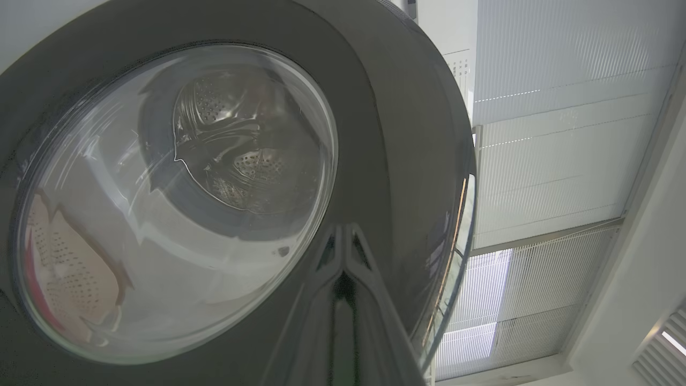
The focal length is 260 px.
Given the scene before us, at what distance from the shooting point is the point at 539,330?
2031 mm

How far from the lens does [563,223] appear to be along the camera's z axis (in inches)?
62.38

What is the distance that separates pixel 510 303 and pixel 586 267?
56.6 cm

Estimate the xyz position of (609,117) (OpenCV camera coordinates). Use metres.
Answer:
(1.357, -0.347, 1.271)

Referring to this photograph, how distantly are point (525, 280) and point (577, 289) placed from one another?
0.460m

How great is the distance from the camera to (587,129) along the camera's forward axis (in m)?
1.303

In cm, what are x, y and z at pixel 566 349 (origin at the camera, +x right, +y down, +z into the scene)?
(192.4, 140.4, 214.1)

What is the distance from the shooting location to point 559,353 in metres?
2.185

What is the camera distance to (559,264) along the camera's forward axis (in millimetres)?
1738

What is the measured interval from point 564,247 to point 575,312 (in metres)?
0.736

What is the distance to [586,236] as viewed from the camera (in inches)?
64.36

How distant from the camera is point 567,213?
1.548 m

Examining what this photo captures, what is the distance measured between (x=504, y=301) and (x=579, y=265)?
55.3 centimetres

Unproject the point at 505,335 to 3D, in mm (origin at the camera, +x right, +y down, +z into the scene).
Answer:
(1295, 1187, 2037)

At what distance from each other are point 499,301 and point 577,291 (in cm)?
59.1

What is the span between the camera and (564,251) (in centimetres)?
168.9

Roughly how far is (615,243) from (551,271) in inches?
17.26

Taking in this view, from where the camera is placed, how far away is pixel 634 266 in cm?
160.0
